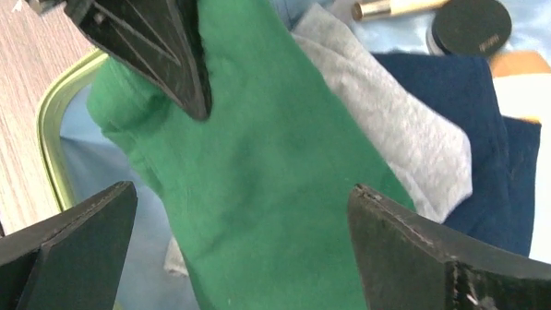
How much do the fingers need to go left or right to get in line with the grey garment seen at <421, 143>, in centimetres? Use signs: + is right.
13.6

How much do the fingers need to go left or right to get in line with the navy garment seen at <448, 80>, in centimetres? Count right as positive.
16.2

How much do the fingers need to go left or right to get in line with the round black cap seen at <472, 22>, in centimetres? Positive means right.
19.7

How much do the fingers need to go left or right to get in line with the green garment seen at <252, 172>, in centimetres? Count right as positive.
0.7

